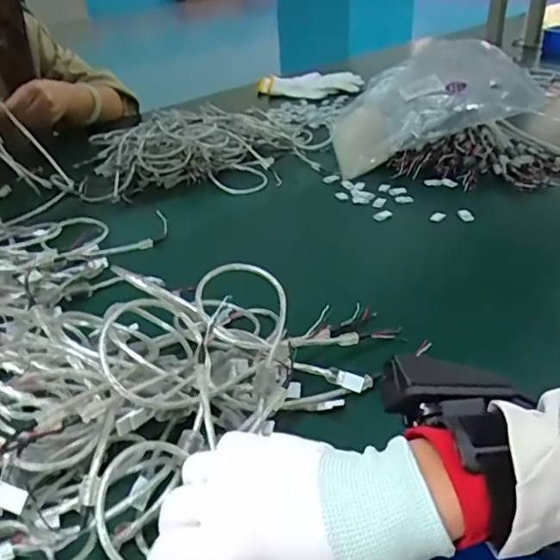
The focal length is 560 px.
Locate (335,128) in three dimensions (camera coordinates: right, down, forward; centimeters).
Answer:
(9.1, -24.7, 91.8)

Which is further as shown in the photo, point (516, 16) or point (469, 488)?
point (516, 16)

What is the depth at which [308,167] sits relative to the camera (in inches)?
33.02

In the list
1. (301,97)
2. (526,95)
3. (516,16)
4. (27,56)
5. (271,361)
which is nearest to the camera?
(271,361)

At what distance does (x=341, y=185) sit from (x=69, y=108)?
0.504 meters

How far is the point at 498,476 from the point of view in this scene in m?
0.256

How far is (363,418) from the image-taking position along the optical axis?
0.420m

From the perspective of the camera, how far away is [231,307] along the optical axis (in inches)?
20.65

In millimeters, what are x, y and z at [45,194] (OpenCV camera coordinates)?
(-348, -127, 835)

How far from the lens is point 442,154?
2.560ft

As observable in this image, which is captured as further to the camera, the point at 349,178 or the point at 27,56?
the point at 27,56

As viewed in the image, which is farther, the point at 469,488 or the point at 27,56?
the point at 27,56

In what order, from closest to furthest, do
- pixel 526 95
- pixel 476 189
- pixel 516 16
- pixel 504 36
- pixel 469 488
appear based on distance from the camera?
pixel 469 488
pixel 476 189
pixel 526 95
pixel 516 16
pixel 504 36

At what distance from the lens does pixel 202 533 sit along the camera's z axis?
0.866 ft

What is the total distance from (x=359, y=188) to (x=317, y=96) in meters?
0.499

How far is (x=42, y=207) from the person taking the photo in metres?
0.814

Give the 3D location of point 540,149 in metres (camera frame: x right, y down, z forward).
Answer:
(0.362, -0.181, 0.781)

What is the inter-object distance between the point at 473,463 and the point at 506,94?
0.683 m

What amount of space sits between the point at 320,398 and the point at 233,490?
149 mm

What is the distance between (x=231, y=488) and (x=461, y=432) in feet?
0.388

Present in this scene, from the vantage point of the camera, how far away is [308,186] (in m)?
0.790

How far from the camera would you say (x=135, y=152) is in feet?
2.639

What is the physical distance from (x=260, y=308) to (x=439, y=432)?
0.900 ft
